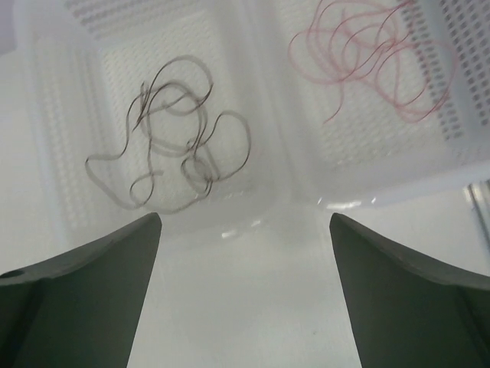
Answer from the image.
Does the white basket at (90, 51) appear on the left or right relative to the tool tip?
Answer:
Left, as far as I can tell.
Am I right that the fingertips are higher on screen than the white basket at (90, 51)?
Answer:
No.
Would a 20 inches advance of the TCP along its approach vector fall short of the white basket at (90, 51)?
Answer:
no
